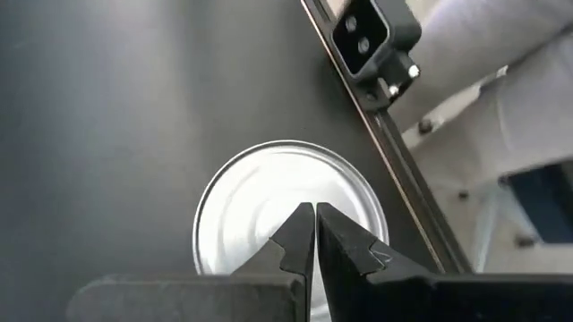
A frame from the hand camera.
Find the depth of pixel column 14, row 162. 134 millimetres
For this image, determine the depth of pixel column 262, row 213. 126 millimetres
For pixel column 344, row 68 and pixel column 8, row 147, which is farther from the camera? pixel column 344, row 68
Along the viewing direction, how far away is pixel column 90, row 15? 172 millimetres
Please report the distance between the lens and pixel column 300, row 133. 179 millimetres
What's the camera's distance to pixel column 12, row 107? 142 millimetres
